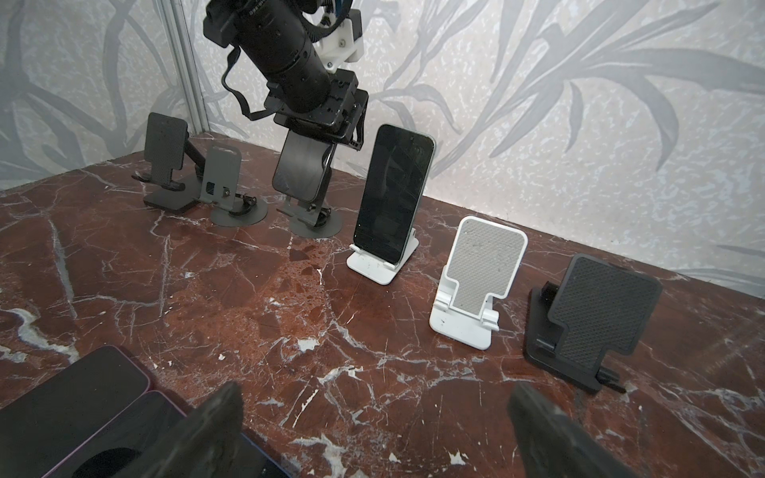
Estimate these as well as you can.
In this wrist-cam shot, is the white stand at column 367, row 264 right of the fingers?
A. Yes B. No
B.

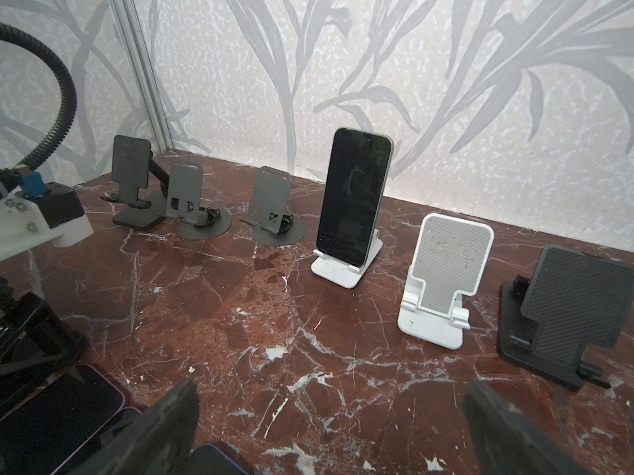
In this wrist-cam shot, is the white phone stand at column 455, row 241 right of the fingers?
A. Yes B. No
A.

